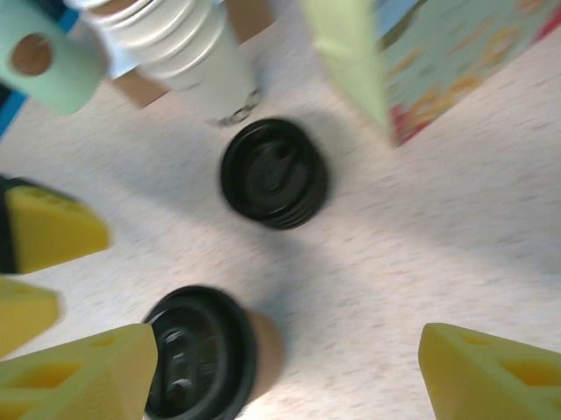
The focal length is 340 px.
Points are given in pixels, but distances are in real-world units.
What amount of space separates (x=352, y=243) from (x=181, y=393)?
170 millimetres

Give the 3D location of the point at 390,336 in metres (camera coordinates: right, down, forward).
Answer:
(0.081, 0.092, 0.255)

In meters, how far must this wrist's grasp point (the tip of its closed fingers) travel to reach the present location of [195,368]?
0.121

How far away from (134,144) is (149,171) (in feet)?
0.178

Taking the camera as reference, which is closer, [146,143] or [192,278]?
[192,278]

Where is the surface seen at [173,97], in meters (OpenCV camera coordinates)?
(-0.137, -0.147, 0.433)

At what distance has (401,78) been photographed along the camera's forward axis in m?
0.234

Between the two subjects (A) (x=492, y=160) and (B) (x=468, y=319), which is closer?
(B) (x=468, y=319)

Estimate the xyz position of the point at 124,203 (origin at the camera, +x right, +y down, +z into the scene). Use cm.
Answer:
(-18.6, -1.2, 40.3)

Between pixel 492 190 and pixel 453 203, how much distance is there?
29mm

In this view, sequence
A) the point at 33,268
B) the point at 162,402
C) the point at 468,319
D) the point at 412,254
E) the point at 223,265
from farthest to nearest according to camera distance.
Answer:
1. the point at 223,265
2. the point at 412,254
3. the point at 468,319
4. the point at 33,268
5. the point at 162,402

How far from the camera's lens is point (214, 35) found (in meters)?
0.270

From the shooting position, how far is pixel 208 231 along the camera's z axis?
1.136ft

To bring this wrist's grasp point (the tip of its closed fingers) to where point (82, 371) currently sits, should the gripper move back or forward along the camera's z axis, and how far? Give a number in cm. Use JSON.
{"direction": "back", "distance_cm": 2.7}

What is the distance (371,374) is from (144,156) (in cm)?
34.3

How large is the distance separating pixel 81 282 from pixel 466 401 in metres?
0.414

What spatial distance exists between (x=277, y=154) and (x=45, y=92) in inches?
15.06

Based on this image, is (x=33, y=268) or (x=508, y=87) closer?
(x=33, y=268)

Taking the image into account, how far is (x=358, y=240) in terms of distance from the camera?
0.288m

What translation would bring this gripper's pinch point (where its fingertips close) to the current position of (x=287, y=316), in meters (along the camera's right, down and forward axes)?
(0.004, 0.052, 0.195)

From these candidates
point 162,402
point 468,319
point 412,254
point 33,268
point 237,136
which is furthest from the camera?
point 237,136

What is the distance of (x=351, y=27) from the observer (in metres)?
0.222

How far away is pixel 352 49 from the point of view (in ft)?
0.799

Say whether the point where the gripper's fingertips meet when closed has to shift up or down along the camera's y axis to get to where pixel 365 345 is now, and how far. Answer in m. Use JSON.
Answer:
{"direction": "down", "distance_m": 0.065}

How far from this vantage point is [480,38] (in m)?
0.246

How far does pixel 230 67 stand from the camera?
301mm

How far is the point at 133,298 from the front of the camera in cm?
35.2
